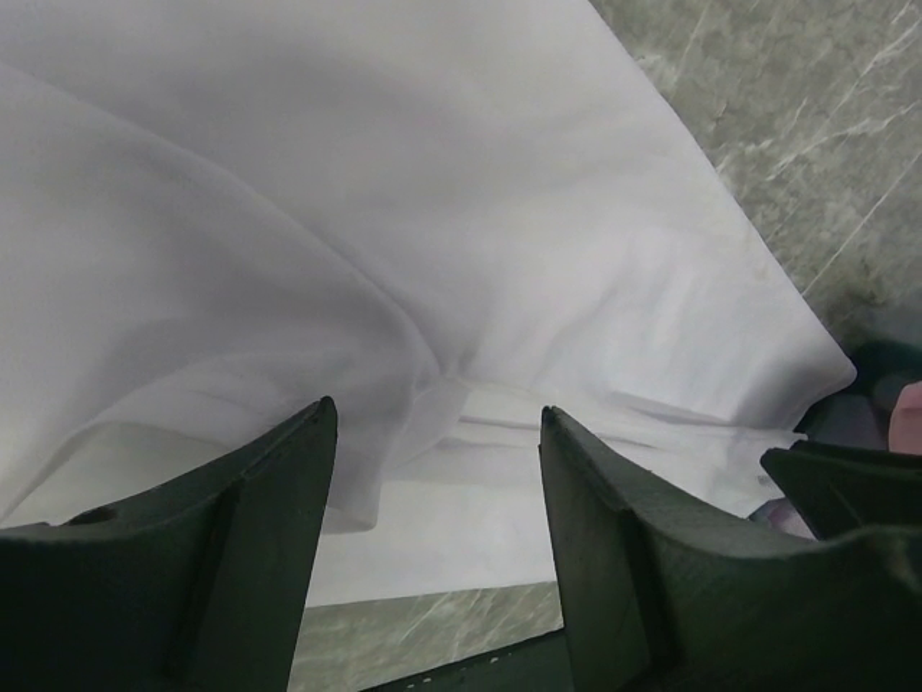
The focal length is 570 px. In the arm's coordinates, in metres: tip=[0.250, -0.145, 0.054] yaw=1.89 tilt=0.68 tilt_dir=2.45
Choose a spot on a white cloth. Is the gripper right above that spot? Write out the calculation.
White cloth: at (437, 215)
Going straight down, the gripper lands at: (361, 344)
Gap right in the picture ~ 0.028 m
Gap up in the picture ~ 0.037 m
Picture right, in the arm's axes = (cos(yaw), sin(yaw)) = (cos(1.89), sin(1.89)) = (-0.314, 0.949)
Picture up, in the arm's axes = (-sin(yaw), cos(yaw)) = (-0.949, -0.314)
Move = gap right * picture right + gap up * picture up = 0.028 * (-0.314, 0.949) + 0.037 * (-0.949, -0.314) = (-0.044, 0.015) m
Goal = tip + move = (0.250, -0.145) + (-0.044, 0.015) = (0.206, -0.130) m
Length of the move = sqrt((-0.044)**2 + 0.015**2) = 0.046 m
Lined up (within 0.02 m)? 0.046 >= 0.02, so no
